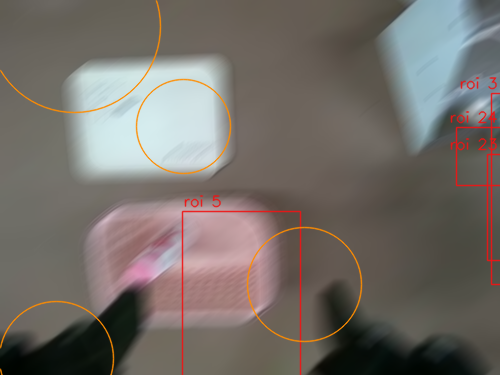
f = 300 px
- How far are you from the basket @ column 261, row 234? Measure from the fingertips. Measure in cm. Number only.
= 32.4
